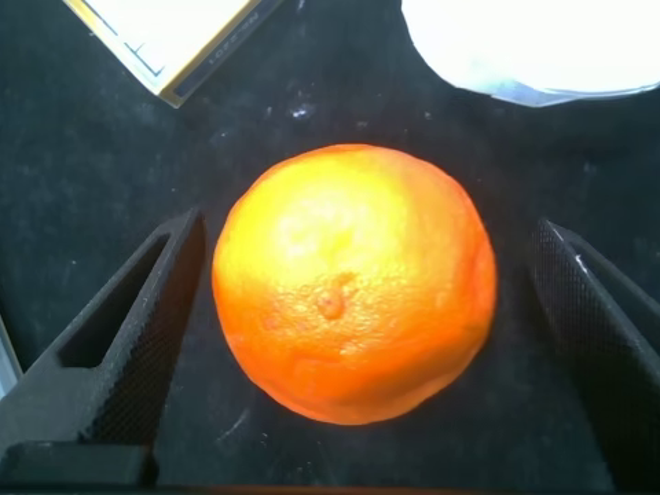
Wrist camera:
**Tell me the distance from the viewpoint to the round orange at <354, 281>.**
86 millimetres.

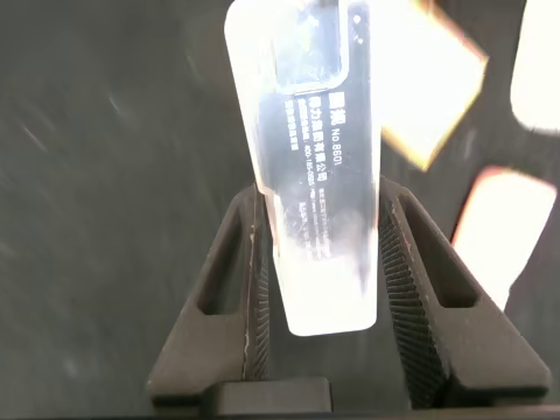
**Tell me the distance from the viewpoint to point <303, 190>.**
107 millimetres.

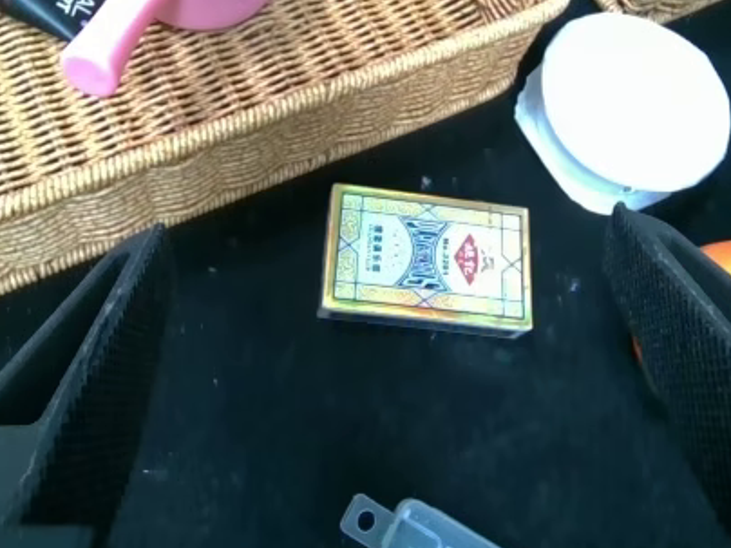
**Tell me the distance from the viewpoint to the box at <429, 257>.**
270 millimetres.

